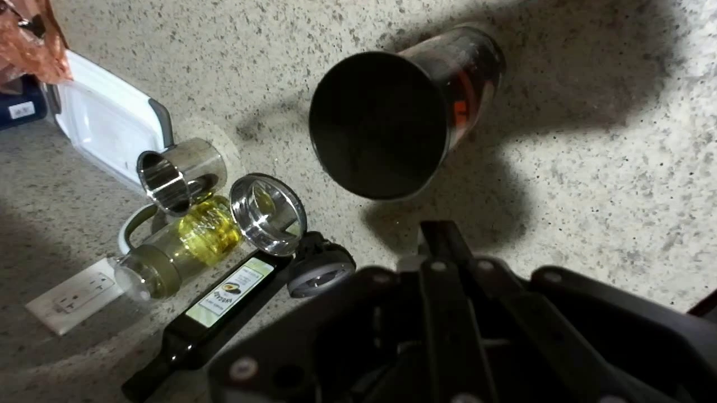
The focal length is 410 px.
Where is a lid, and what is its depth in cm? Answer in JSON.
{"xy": [267, 207], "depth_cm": 61.4}
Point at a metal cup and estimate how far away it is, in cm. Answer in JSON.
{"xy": [182, 172], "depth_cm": 58.2}
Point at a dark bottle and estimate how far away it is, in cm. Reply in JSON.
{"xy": [200, 331], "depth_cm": 50.9}
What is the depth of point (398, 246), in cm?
54.0
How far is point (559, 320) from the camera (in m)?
0.094
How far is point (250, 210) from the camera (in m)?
0.623
